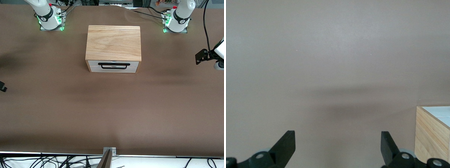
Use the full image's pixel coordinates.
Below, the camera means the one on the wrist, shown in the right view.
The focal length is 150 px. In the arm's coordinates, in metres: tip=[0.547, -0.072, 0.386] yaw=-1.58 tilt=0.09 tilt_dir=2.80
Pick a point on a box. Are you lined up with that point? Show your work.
Box: at (435, 134)
Spot straight below the gripper: (348, 77)
Offset right in the picture ≈ 0.261 m
Offset up in the picture ≈ -0.154 m
Picture right, in the arm's axes = (cos(yaw), sin(yaw)) = (cos(-1.58), sin(-1.58)) = (-0.009, -1.000)
Picture up, in the arm's axes = (-sin(yaw), cos(yaw)) = (1.000, -0.009)
Move = offset right × picture right + offset up × picture up = 0.261 × (-0.009, -1.000) + (-0.154) × (1.000, -0.009) = (-0.156, -0.260) m
Target = tip + move = (0.547, -0.072) + (-0.156, -0.260) = (0.391, -0.332) m
Length of the move = √((-0.156)² + (-0.260)²) = 0.303 m
Lined up (within 0.02 m)? 0.303 ≥ 0.02, so no
